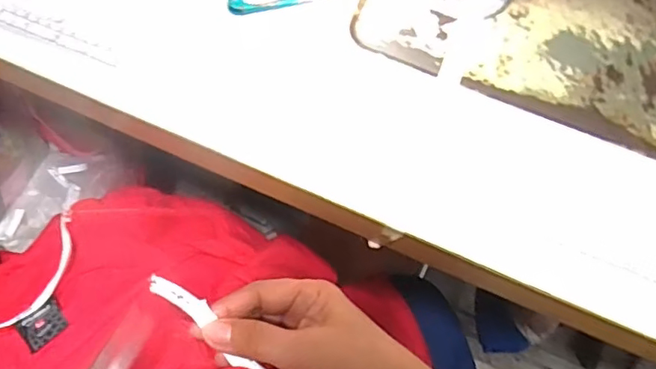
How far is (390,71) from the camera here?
1.345 feet

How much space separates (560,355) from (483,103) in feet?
2.551

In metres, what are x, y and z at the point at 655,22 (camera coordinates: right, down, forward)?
(0.232, -0.115, 0.444)

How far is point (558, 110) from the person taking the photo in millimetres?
408

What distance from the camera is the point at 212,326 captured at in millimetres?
296

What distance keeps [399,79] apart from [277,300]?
0.186m

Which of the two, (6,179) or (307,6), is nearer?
(307,6)

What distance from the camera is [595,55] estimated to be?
42.7 cm

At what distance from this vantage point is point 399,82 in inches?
16.14

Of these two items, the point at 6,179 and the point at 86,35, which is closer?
the point at 86,35

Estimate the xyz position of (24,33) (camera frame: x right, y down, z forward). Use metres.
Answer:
(-0.219, -0.109, 0.380)

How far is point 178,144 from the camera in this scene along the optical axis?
38.8 centimetres

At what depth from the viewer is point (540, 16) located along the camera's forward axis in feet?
1.430

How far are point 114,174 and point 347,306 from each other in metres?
0.478

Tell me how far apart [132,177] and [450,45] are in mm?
437

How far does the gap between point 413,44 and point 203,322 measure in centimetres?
24.6

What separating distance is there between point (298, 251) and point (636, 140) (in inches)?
10.90

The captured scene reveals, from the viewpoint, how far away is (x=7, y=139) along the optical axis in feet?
2.222

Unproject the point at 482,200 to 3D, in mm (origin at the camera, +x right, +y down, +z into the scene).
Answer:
(104, 12, 402)

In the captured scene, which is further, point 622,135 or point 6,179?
point 6,179

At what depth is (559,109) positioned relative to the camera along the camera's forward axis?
0.408 meters
